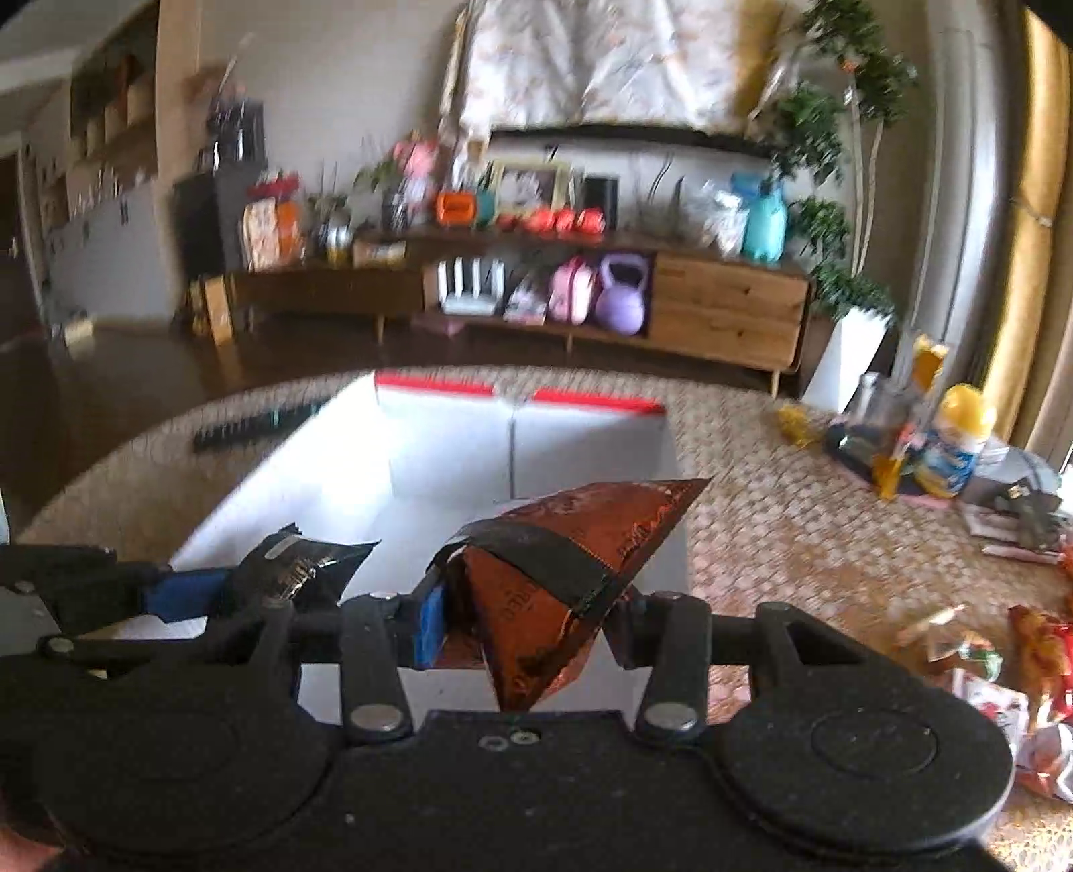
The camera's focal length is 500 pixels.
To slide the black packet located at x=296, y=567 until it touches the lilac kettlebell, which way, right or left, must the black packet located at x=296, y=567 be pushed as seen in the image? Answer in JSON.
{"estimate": "right"}

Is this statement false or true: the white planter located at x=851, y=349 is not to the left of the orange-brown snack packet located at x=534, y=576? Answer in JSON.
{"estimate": "true"}

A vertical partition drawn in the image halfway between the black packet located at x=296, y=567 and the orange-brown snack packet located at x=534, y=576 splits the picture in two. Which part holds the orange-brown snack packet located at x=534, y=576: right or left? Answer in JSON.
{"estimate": "right"}

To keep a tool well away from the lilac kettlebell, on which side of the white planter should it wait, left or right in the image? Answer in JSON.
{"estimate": "right"}

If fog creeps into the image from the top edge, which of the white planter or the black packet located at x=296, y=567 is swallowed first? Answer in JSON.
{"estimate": "the white planter"}

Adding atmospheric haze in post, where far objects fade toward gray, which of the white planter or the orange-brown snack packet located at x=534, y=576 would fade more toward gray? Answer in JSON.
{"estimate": "the white planter"}

